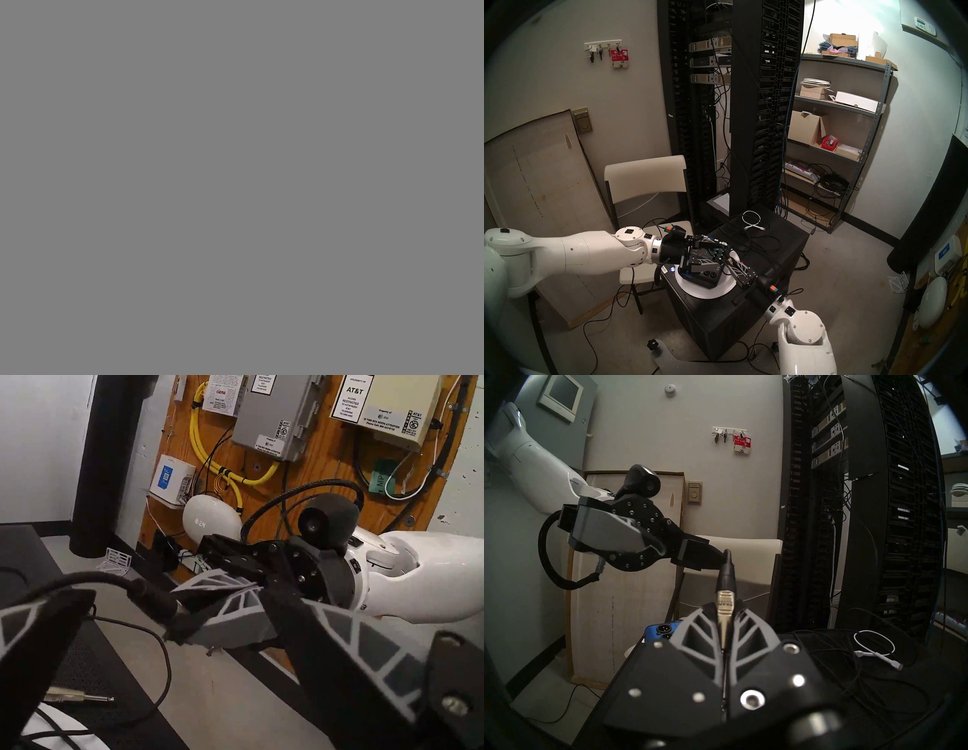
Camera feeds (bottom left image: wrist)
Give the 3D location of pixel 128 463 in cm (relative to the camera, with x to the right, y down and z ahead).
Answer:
(-62.5, -54.7, 157.8)

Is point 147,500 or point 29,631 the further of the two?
point 147,500

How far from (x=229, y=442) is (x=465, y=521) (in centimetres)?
83.3

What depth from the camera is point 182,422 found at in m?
1.305

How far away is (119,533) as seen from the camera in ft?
5.706

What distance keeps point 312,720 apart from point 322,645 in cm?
128.2

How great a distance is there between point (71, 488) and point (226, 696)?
141.3 cm

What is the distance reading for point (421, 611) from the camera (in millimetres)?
318

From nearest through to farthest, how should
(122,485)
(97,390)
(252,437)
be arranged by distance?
(252,437)
(97,390)
(122,485)

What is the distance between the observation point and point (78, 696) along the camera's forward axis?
0.858 feet

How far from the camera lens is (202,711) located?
1085mm

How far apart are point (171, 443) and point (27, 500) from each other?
90.2 cm

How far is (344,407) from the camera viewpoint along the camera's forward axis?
827mm

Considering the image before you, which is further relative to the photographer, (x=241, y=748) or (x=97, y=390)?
(x=97, y=390)

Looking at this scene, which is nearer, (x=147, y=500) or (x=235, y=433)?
(x=235, y=433)

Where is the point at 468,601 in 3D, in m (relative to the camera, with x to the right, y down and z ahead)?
(0.235, 0.044, 0.316)

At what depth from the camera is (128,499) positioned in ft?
5.399

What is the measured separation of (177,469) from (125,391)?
530 millimetres

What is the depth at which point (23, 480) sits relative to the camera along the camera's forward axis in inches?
54.07

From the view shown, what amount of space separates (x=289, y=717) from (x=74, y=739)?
1114mm

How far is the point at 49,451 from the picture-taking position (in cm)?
141.0

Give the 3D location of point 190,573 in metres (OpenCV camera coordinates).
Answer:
(-0.227, 0.060, 1.427)

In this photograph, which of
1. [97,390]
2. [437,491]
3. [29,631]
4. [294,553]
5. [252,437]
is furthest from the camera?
[97,390]
